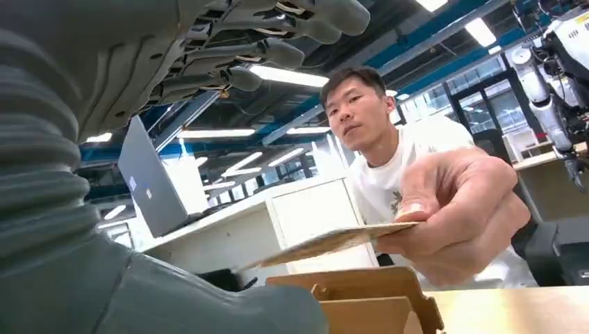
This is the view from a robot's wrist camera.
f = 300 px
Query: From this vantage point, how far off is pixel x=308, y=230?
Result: 45.1 centimetres
